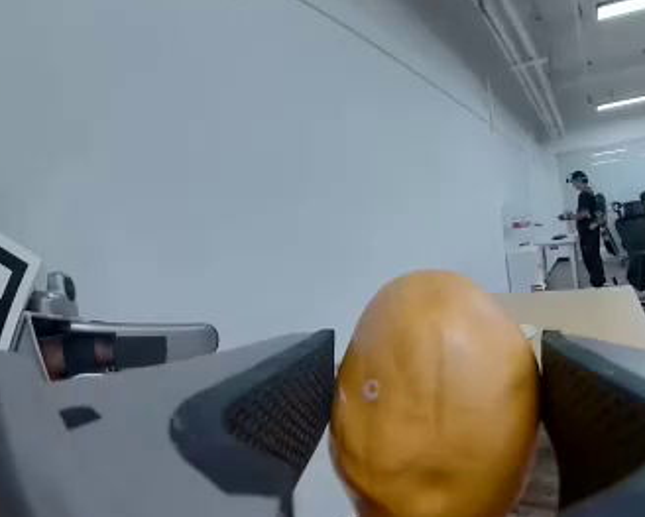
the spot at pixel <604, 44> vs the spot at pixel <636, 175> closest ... The spot at pixel <604, 44>.
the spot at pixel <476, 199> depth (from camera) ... 193 centimeters.
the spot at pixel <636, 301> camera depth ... 76 centimeters.
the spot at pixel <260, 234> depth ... 89 centimeters.
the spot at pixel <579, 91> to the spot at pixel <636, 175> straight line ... 183 centimeters.
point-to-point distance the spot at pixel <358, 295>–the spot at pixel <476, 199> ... 136 centimeters.
